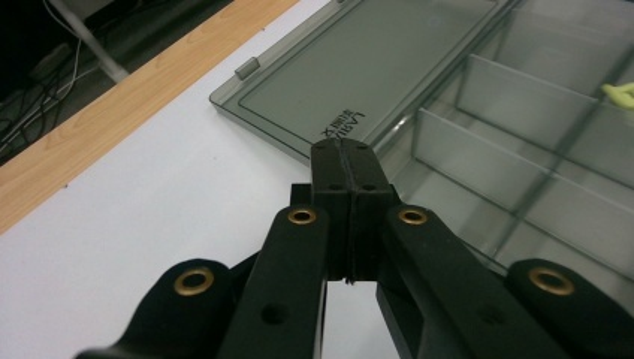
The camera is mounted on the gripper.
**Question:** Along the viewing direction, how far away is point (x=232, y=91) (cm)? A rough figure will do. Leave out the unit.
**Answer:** 24

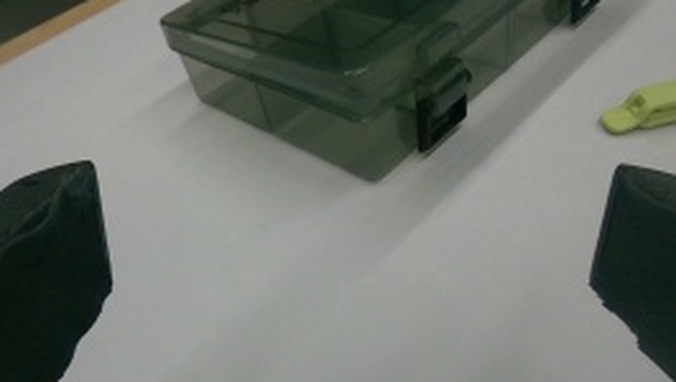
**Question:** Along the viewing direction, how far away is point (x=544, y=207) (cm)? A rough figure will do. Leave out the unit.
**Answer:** 20

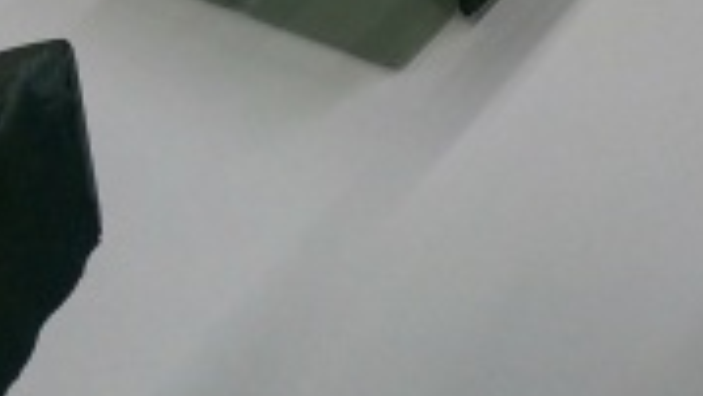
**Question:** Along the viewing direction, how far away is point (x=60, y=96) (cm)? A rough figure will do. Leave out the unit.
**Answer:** 9

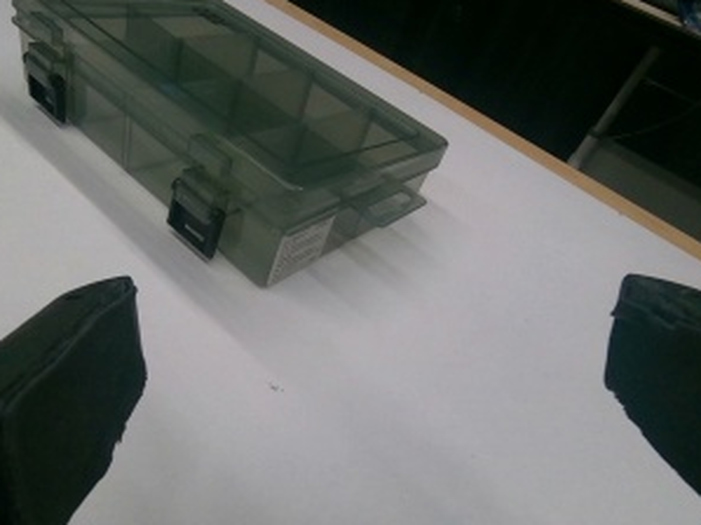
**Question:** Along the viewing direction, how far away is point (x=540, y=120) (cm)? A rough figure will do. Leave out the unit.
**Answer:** 205

